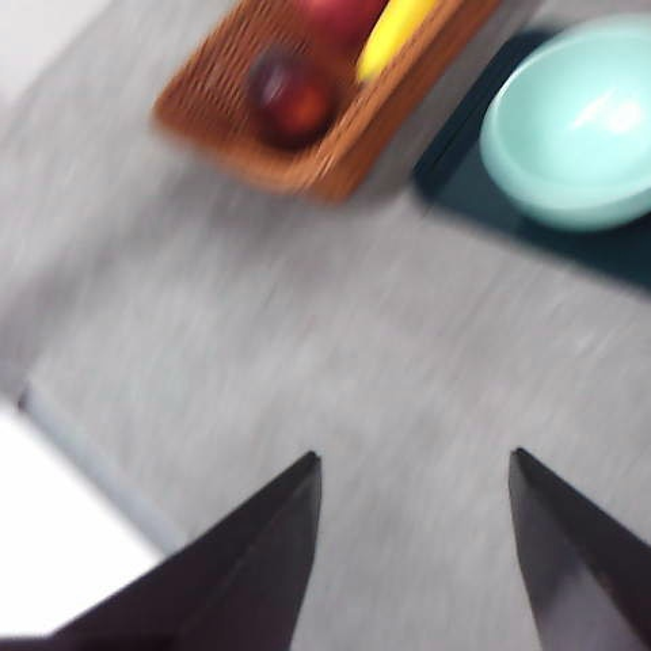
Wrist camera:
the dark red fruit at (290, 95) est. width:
6.0 cm
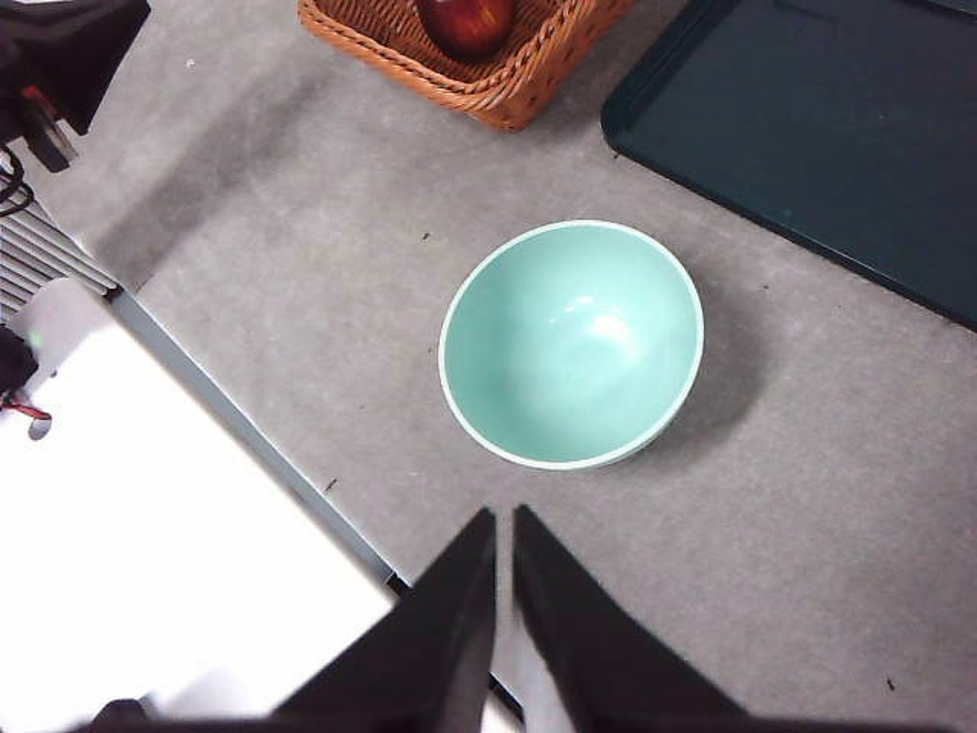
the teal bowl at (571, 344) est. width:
12.0 cm
